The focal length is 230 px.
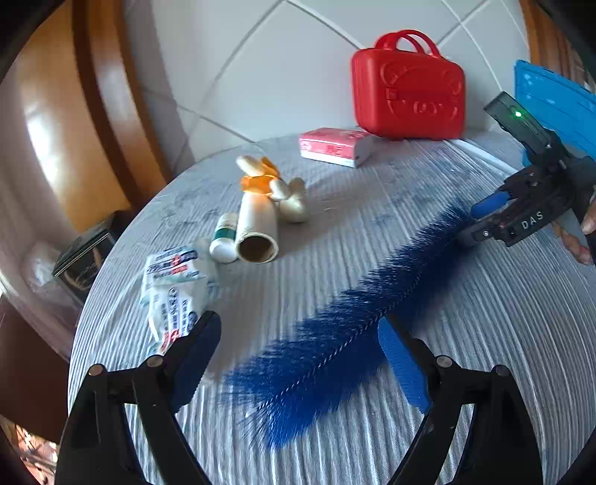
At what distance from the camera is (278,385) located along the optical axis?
155mm

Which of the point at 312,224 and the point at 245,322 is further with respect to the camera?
the point at 312,224

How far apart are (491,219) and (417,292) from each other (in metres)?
0.099

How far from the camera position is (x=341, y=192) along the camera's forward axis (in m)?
0.330

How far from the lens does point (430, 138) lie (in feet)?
1.514

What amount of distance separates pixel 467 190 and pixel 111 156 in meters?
0.798

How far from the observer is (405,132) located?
1.444 feet

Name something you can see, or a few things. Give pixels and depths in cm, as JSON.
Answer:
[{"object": "closed red case", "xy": [408, 97], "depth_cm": 37.6}, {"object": "round table", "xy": [484, 317], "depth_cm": 15.5}, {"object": "white tube", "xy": [257, 227], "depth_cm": 22.9}, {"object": "long blue bottle brush", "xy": [335, 335], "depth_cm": 17.8}, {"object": "pink tissue pack", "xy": [335, 146], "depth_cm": 36.8}, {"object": "small white bottle", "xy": [225, 242], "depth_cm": 23.9}]

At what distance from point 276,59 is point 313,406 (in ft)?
2.268

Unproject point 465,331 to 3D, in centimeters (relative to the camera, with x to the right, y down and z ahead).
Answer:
(14.8, 6.9, 15.3)

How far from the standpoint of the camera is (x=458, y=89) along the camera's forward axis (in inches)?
13.43

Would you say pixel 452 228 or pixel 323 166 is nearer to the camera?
pixel 452 228

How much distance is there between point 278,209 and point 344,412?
22.8 cm

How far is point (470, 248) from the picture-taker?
8.47 inches

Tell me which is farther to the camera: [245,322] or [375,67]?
[375,67]

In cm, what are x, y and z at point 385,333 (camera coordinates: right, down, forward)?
(4.4, 4.0, 10.3)

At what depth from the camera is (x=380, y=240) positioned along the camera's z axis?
24.9 centimetres

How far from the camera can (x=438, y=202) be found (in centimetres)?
28.5
